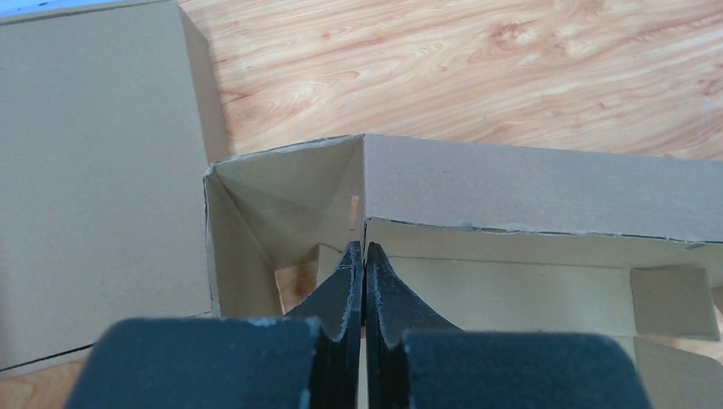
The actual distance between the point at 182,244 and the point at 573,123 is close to thirty-seven centimetres.
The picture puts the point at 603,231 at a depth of twelve centimetres.
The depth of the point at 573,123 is thirty-seven centimetres.
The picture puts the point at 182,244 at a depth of twenty-five centimetres.
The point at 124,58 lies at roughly twenty-eight centimetres from the camera.
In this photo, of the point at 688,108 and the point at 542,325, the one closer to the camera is the point at 542,325.
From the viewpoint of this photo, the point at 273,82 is thirty-five centimetres away.
